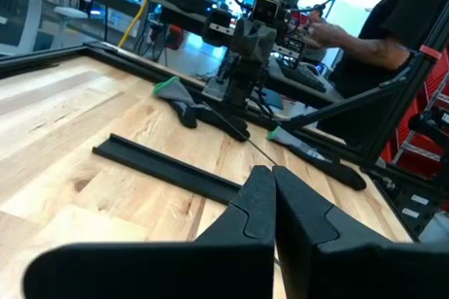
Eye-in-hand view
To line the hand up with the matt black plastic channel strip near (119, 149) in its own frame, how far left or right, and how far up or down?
18.1 cm to the left; 11.5 cm down
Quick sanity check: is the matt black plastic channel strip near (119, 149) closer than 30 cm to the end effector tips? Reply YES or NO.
NO
